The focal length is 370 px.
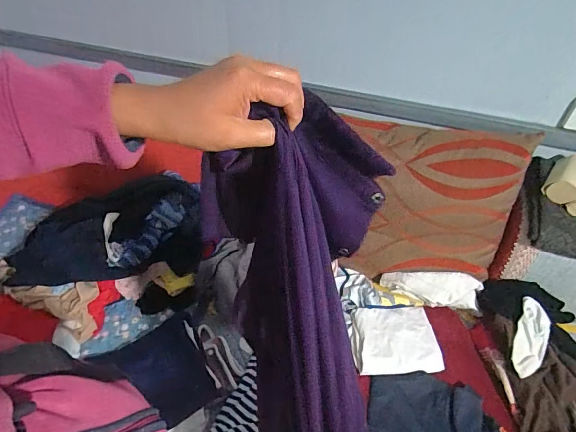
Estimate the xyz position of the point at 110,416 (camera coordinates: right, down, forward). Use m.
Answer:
(-0.164, 0.185, 0.346)

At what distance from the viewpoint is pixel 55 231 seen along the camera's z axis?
1089 millimetres

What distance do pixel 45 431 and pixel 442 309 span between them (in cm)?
99.7

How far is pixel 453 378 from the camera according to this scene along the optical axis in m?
0.919

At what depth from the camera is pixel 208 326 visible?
3.363ft

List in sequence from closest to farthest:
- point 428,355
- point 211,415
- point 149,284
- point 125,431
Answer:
point 125,431 < point 211,415 < point 428,355 < point 149,284

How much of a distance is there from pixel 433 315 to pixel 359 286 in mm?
219

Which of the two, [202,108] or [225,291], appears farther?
[225,291]

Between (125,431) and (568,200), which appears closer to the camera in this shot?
(125,431)

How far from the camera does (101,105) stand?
0.992 feet

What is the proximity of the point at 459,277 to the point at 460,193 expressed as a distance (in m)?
0.253

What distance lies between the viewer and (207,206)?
1.096m

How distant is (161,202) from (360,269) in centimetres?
63.4

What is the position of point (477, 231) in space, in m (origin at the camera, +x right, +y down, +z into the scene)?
(0.524, 0.043, 1.036)

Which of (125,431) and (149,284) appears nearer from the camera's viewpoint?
(125,431)

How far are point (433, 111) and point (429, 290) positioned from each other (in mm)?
530

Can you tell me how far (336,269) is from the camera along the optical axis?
3.793 ft

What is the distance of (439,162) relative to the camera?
103.1 cm

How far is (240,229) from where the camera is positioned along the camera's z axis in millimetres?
1035

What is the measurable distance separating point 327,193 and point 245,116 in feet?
0.427

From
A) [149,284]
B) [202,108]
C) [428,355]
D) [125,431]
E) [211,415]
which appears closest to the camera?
[202,108]

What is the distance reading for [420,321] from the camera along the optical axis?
1023 millimetres

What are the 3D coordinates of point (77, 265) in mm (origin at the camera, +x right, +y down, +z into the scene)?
(-567, 132, 1010)
